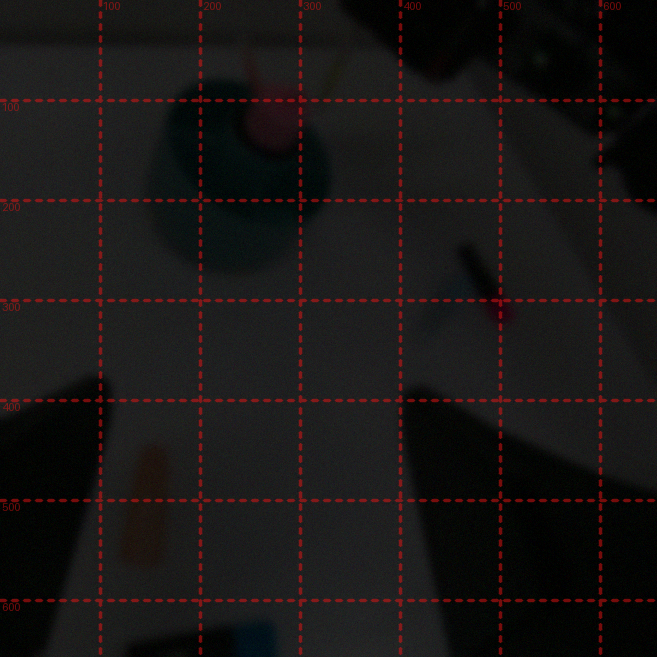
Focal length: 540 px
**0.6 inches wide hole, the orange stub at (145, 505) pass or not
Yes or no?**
No.

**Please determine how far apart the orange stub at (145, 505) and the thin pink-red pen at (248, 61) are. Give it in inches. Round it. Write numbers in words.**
Fifteen inches.

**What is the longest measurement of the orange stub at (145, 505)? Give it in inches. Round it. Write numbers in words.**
Three inches.

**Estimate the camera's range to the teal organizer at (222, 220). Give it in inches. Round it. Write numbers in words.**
Sixteen inches.

